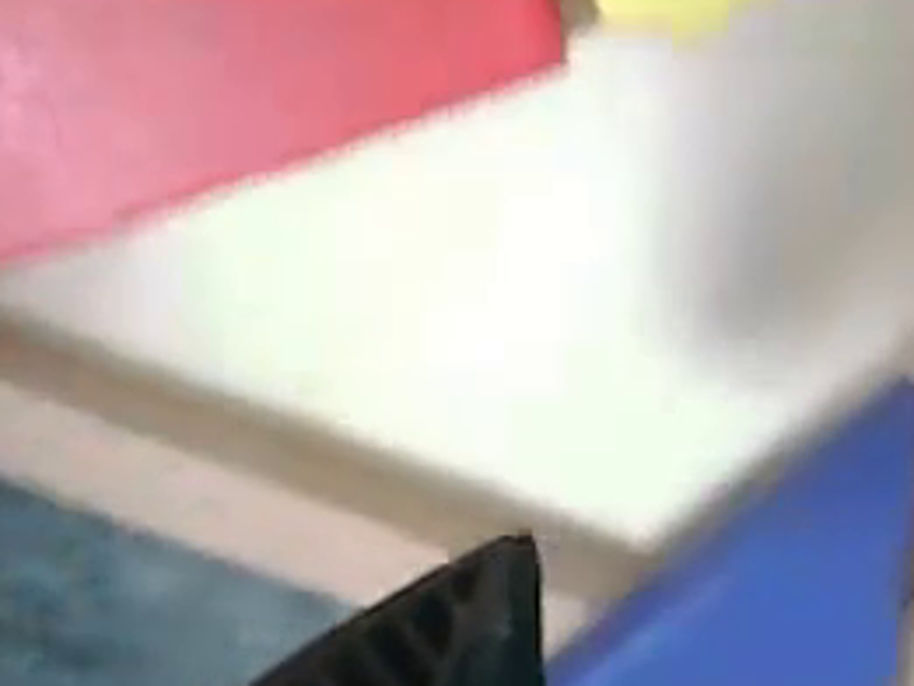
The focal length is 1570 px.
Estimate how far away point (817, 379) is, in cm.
15.0
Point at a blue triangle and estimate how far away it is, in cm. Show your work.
Pixel: (754, 670)
Edge pixels: (586, 635), (895, 677)
Span in pixels = √((895 − 586)² + (677 − 635)²) = 312 px
Physical span ≈ 3.0 cm
Depth = focal length × physical span / span in pixels = 1570 × 3.0 / 312 = 15.1 cm
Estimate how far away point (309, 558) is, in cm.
15.3
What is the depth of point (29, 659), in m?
0.169
